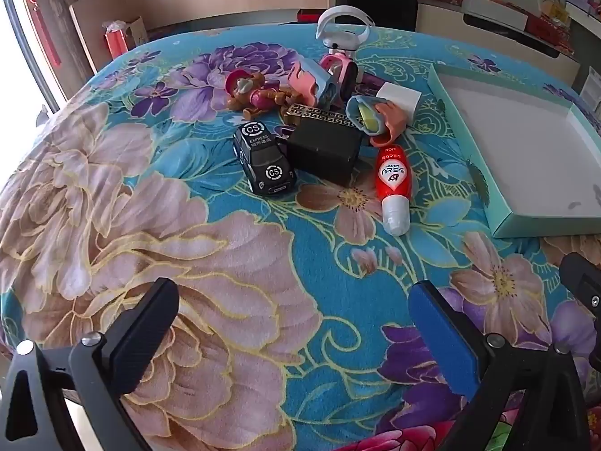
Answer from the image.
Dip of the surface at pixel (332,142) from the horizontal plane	1°
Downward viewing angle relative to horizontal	58°
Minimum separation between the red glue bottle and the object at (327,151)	16 millimetres
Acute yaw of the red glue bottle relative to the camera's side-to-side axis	88°
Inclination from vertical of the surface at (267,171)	77°
